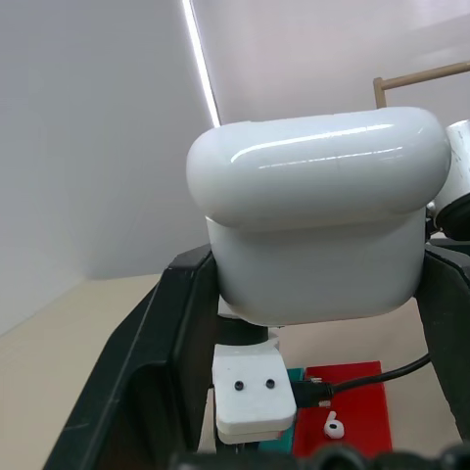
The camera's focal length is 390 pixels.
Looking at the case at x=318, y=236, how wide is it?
4.6 cm
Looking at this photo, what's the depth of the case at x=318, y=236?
8.4 cm
